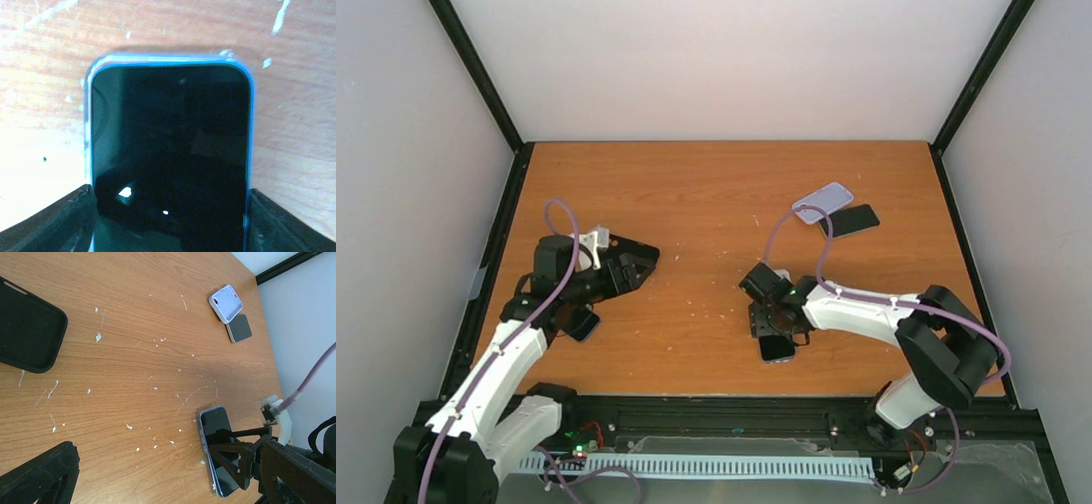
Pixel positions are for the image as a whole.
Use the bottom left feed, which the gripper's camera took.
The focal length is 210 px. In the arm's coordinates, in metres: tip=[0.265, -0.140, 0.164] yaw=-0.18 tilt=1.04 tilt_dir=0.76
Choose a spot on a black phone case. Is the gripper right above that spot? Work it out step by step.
Black phone case: at (26, 331)
Spot straight below the gripper: (56, 451)
Error right in the picture ~ -0.050 m
Error up in the picture ~ 0.111 m
Picture right, in the arm's axes = (cos(yaw), sin(yaw)) = (cos(-0.18), sin(-0.18)) = (0.984, -0.179)
Picture up, in the arm's axes = (-sin(yaw), cos(yaw)) = (0.179, 0.984)
Move = error right * picture right + error up * picture up = -0.050 * (0.984, -0.179) + 0.111 * (0.179, 0.984) = (-0.029, 0.118) m
Target = tip + move = (0.265, -0.140) + (-0.029, 0.118) = (0.236, -0.022) m
Distance to move = sqrt((-0.029)**2 + 0.118**2) = 0.122 m
Lined up (within 0.02 m)? 0.122 >= 0.02, so no
